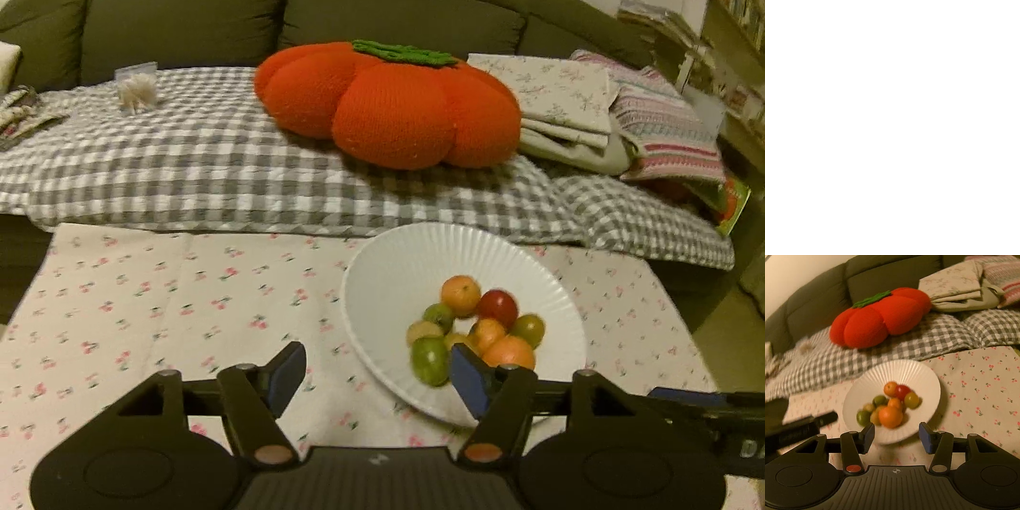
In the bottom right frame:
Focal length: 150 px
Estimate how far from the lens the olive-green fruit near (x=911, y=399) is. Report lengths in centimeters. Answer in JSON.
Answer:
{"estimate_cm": 26.6}
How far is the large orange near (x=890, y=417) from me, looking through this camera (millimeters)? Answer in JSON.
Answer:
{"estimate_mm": 238}
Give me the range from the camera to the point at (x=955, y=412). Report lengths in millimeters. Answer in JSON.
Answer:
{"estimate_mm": 254}
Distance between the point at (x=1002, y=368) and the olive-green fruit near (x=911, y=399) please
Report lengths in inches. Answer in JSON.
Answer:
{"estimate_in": 9.1}
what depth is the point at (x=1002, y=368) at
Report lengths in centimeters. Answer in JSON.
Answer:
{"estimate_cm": 27.0}
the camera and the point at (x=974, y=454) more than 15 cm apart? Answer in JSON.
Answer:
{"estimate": false}
